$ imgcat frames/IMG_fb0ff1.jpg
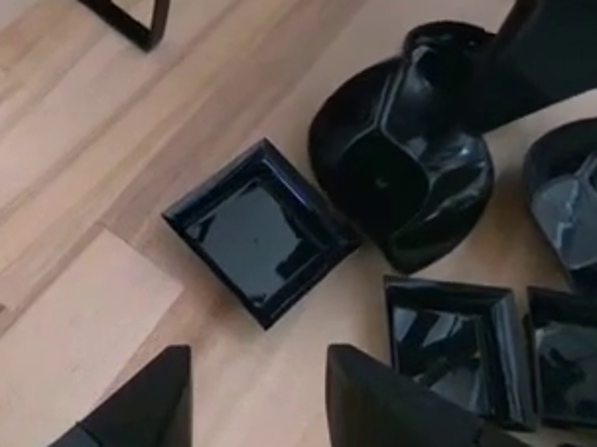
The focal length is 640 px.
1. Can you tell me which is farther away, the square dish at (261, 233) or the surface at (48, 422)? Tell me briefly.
That would be the square dish at (261, 233).
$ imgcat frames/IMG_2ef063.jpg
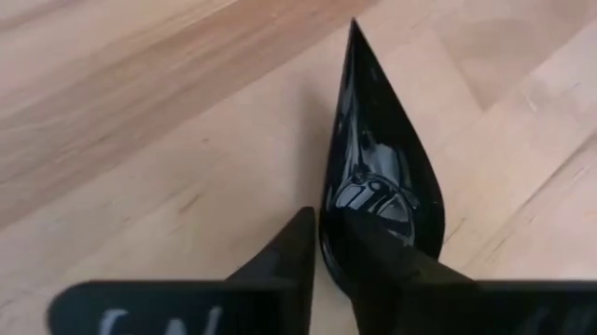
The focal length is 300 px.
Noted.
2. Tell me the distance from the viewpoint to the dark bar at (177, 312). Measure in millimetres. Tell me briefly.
35 mm from the camera.
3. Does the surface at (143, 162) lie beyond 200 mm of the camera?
No
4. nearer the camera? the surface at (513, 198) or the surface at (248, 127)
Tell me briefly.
The surface at (248, 127) is closest.
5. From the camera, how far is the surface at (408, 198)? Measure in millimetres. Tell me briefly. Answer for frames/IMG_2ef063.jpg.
The depth is 104 mm.
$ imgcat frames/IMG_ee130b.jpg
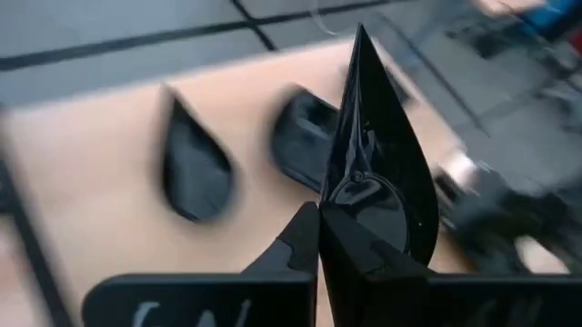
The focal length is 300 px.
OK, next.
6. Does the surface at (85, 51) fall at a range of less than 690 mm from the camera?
No
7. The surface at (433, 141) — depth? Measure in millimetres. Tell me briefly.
Around 342 mm.
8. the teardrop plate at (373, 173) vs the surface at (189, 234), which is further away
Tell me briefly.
The surface at (189, 234).
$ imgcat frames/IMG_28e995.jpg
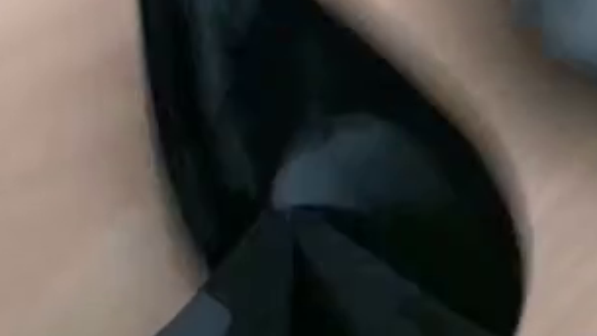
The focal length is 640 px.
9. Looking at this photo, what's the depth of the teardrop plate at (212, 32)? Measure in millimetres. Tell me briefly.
Its depth is about 115 mm.
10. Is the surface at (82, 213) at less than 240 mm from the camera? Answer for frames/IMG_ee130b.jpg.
Yes
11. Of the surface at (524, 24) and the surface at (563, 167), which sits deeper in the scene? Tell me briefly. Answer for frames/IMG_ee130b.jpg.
I'd go with the surface at (524, 24).
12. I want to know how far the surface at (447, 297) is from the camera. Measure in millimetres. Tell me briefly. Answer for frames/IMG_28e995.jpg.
About 113 mm from the camera.
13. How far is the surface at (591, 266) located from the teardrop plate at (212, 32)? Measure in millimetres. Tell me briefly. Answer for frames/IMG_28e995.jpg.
Around 97 mm.
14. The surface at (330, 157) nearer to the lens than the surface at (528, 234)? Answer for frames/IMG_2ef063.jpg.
Yes
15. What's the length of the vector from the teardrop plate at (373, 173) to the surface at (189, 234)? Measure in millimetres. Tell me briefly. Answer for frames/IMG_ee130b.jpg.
Around 137 mm, point to point.
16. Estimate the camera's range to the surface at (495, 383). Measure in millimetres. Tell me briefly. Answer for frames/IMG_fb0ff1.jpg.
278 mm, roughly.
